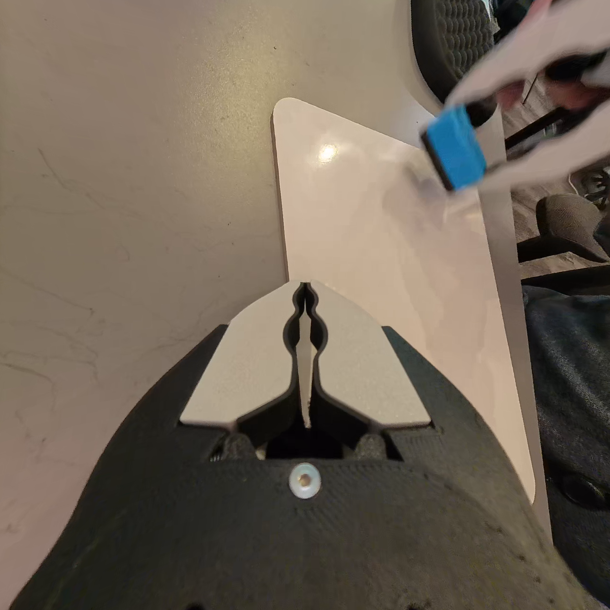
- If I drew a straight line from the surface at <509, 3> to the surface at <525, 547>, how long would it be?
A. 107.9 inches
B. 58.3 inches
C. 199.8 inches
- A.
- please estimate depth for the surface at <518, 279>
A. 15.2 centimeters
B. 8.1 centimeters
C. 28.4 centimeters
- C.
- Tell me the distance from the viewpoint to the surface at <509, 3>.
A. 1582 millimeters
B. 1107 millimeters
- A.
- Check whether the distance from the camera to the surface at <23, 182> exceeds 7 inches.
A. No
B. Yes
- A.
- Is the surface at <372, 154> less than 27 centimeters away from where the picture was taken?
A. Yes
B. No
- A.
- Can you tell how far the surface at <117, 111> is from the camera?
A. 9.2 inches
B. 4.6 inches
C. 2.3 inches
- B.
